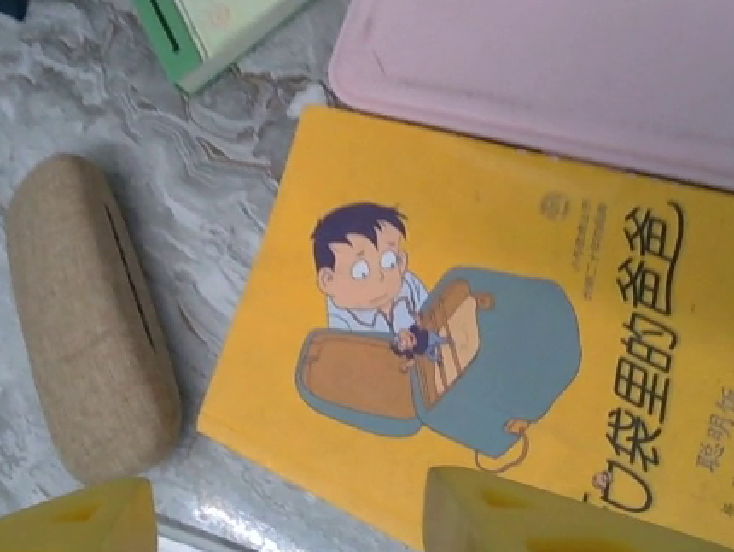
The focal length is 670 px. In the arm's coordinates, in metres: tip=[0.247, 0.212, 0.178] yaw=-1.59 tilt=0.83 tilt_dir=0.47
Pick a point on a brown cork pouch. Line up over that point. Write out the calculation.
Brown cork pouch: pixel (93, 320)
Where the gripper would land: (493, 452)
Error right in the image ~ -0.159 m
Error up in the image ~ 0.053 m
Image right, in the arm's axes = (cos(yaw), sin(yaw)) = (cos(-1.59), sin(-1.59)) = (-0.019, -1.000)
Image up, in the arm's axes = (-sin(yaw), cos(yaw)) = (1.000, -0.019)
Move = error right * image right + error up * image up = -0.159 * (-0.019, -1.000) + 0.053 * (1.000, -0.019) = (0.056, 0.158) m
Target = tip + move = (0.247, 0.212) + (0.056, 0.158) = (0.303, 0.370) m
Distance to move = sqrt(0.056**2 + 0.158**2) = 0.168 m
Lined up before moving (within 0.02 m)? 0.168 >= 0.02, so no
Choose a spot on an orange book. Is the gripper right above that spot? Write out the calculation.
Orange book: pixel (500, 354)
Where the gripper would land: (493, 452)
Error right in the image ~ 0.004 m
Error up in the image ~ 0.032 m
Image right, in the arm's axes = (cos(yaw), sin(yaw)) = (cos(-1.59), sin(-1.59)) = (-0.019, -1.000)
Image up, in the arm's axes = (-sin(yaw), cos(yaw)) = (1.000, -0.019)
Move = error right * image right + error up * image up = 0.004 * (-0.019, -1.000) + 0.032 * (1.000, -0.019) = (0.032, -0.005) m
Target = tip + move = (0.247, 0.212) + (0.032, -0.005) = (0.279, 0.207) m
Distance to move = sqrt(0.032**2 + (-0.005)**2) = 0.032 m
Lined up (within 0.02 m)? 0.032 >= 0.02, so no
